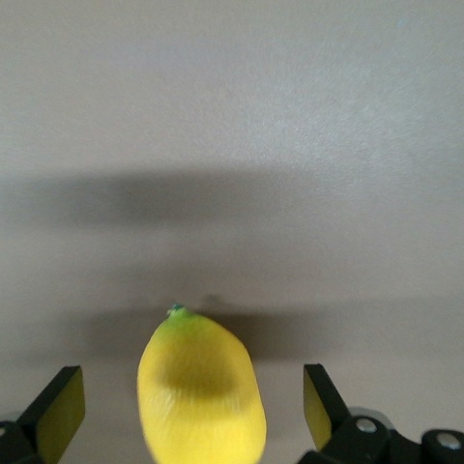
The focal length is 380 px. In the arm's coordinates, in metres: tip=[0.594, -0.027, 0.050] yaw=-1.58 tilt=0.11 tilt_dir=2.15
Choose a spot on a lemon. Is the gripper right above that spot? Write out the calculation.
Lemon: pixel (202, 416)
Going straight down, the gripper lands at: (195, 363)
Gap right in the picture ≈ 0.004 m
Gap up in the picture ≈ -0.017 m
Picture right, in the arm's axes = (cos(yaw), sin(yaw)) = (cos(-1.58), sin(-1.58)) = (-0.009, -1.000)
Picture up, in the arm's axes = (-sin(yaw), cos(yaw)) = (1.000, -0.009)
Move = gap right × picture right + gap up × picture up = 0.004 × (-0.009, -1.000) + (-0.017) × (1.000, -0.009) = (-0.017, -0.004) m
Target = tip + move = (0.594, -0.027) + (-0.017, -0.004) = (0.577, -0.031) m
Length of the move = √((-0.017)² + (-0.004)²) = 0.017 m
Lined up (within 0.02 m)? 0.017 < 0.02, so yes
